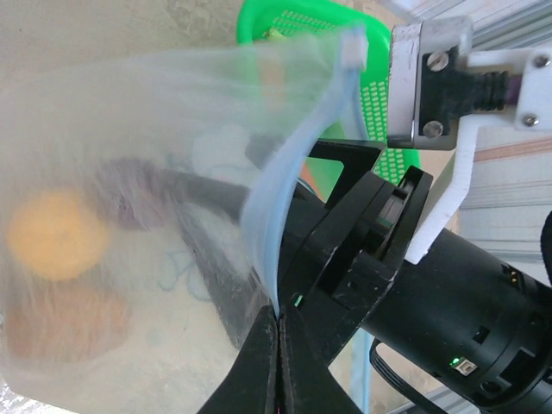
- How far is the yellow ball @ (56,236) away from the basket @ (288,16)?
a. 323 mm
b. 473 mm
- a
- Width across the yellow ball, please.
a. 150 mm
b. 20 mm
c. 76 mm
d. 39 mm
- c
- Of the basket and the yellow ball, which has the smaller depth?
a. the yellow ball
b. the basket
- a
